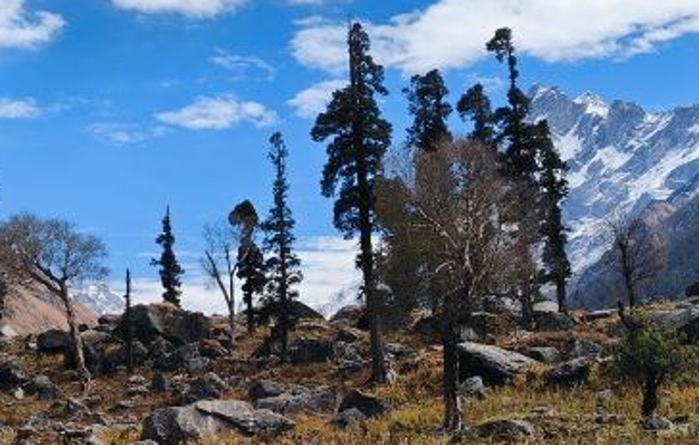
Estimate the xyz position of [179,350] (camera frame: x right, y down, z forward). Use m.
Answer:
(-13.48, 10.11, 72.08)

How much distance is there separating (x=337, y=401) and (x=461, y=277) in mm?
11669

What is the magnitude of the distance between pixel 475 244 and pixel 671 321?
369 inches

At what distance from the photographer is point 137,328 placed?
76.7 meters

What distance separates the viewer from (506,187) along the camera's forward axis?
2038 inches

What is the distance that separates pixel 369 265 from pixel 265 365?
15.8 metres

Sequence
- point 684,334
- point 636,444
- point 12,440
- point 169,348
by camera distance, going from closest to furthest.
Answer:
point 636,444 → point 684,334 → point 12,440 → point 169,348

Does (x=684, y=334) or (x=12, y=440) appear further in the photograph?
(x=12, y=440)

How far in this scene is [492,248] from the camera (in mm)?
48163

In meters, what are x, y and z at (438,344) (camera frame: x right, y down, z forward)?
(6.18, 8.66, 65.47)

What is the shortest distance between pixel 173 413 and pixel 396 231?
18.1 m

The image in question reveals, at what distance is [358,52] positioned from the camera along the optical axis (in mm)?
55098

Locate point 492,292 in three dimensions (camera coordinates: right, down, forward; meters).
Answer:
(7.49, 3.84, 50.09)

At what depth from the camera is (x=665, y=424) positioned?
31695 millimetres

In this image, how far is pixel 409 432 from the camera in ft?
124

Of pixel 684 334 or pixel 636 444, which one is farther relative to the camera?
pixel 684 334

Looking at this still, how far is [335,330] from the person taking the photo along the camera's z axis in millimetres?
76472

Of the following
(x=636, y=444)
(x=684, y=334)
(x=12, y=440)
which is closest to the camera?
(x=636, y=444)

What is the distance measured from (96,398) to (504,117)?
1366 inches

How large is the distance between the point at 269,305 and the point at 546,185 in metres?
22.7

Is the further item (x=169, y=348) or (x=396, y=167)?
(x=169, y=348)

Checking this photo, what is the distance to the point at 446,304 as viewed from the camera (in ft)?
133

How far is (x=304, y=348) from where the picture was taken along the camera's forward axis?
221ft
